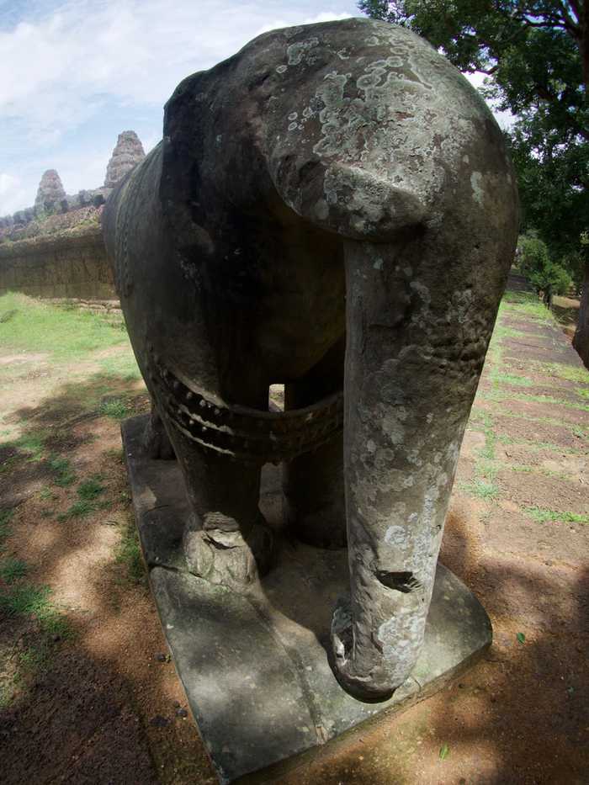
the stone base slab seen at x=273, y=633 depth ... 247 centimetres
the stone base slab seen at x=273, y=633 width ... 99 centimetres
